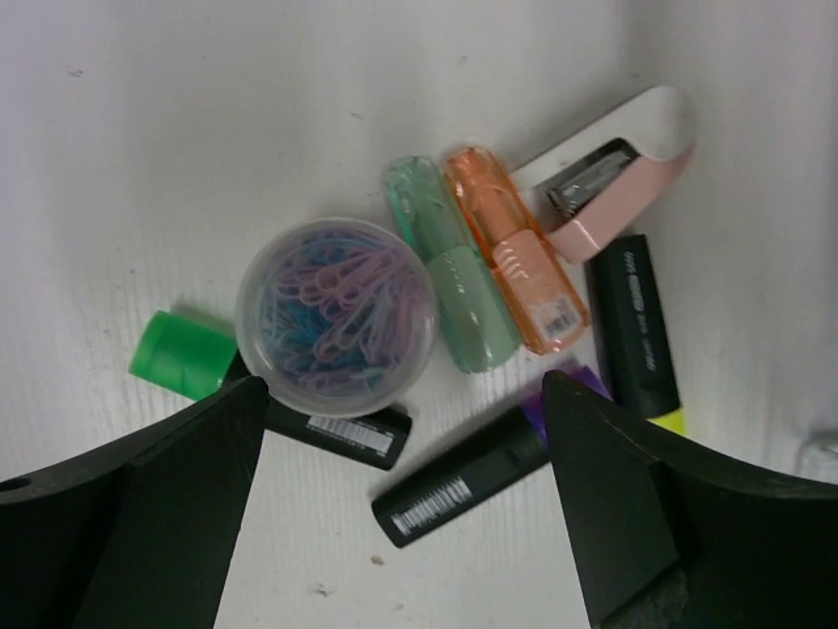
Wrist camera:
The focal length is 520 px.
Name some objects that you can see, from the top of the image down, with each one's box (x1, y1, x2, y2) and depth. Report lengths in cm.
- pink white stapler: [512, 86, 695, 263], 18.3 cm
- orange highlighter: [445, 147, 589, 355], 19.7 cm
- green highlighter: [382, 157, 520, 373], 19.5 cm
- clear plastic object: [236, 219, 437, 418], 16.0 cm
- black marker: [589, 235, 685, 435], 20.1 cm
- black marker: [130, 311, 412, 469], 18.3 cm
- black marker: [372, 367, 610, 548], 20.3 cm

